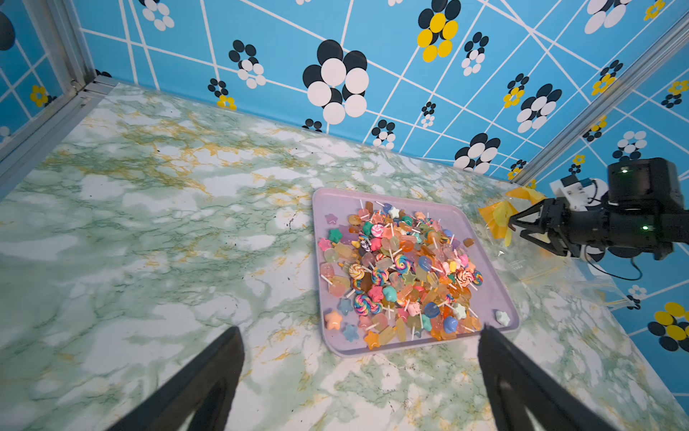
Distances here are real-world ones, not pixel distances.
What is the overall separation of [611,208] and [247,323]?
56.4 cm

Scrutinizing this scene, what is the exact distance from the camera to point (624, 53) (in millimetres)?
621

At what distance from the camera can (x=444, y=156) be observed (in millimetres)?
780

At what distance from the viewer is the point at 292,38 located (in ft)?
1.560

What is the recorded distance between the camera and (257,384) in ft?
0.854

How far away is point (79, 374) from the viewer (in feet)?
0.719

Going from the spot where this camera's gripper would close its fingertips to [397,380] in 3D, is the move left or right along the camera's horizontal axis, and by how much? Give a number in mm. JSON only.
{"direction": "right", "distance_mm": 54}

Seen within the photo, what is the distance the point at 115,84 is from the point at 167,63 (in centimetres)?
9.7

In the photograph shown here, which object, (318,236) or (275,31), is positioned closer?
(318,236)

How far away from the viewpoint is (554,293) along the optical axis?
565 millimetres

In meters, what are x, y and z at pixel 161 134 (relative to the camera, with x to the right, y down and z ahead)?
(-0.333, -0.109, 0.411)

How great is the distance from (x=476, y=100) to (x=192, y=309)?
740mm

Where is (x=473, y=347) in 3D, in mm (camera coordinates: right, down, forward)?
(189, 219, 390)

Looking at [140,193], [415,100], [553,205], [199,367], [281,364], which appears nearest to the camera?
[199,367]

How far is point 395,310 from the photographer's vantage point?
36.8 cm

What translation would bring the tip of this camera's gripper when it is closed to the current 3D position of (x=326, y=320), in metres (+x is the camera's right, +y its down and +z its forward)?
(-0.038, 0.095, 0.221)

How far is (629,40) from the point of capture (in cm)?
59.6

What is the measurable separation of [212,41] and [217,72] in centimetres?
5.2

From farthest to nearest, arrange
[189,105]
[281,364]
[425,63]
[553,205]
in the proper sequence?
[425,63] > [189,105] > [553,205] > [281,364]

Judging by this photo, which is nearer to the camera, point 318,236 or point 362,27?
point 318,236

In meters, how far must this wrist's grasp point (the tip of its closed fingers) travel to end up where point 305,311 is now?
0.256

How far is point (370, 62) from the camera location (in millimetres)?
536

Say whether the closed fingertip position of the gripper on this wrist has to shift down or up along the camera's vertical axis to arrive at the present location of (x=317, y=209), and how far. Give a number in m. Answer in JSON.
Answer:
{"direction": "up", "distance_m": 0.040}

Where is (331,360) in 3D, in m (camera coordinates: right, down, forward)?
(-0.031, 0.184, 0.302)

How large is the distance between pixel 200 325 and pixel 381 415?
9.15 inches

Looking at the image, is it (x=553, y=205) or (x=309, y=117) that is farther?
(x=309, y=117)

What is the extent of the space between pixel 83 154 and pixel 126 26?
23.9 cm
